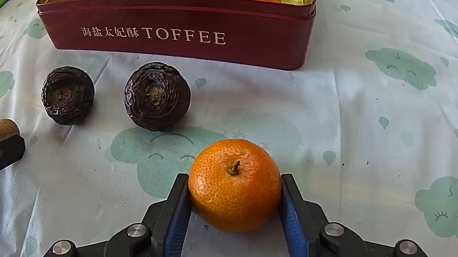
camera-to-orange fruit seen at 234,178 distance	10 cm
the orange fruit seen at 234,178 est. width	4 cm
